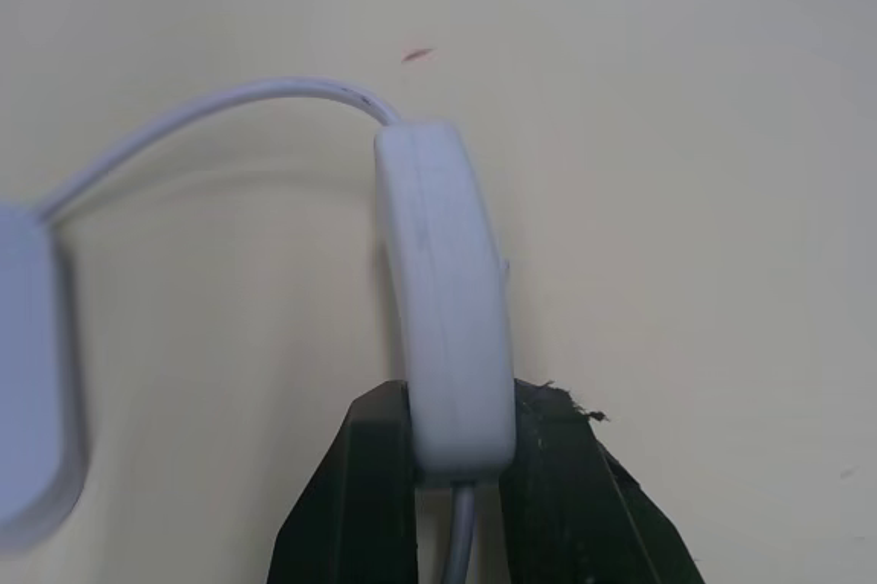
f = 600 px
how big is the white switch seen at <443, 334> lengthwise
A rough figure will do.
Answer:
52 millimeters.
How broad is the white switch seen at <443, 334>? A rough figure will do.
Answer:
Something like 14 millimeters.
What's the distance from my viewpoint to the white switch seen at <443, 334>? A rough figure will do.
Answer:
Somewhere near 77 millimeters.
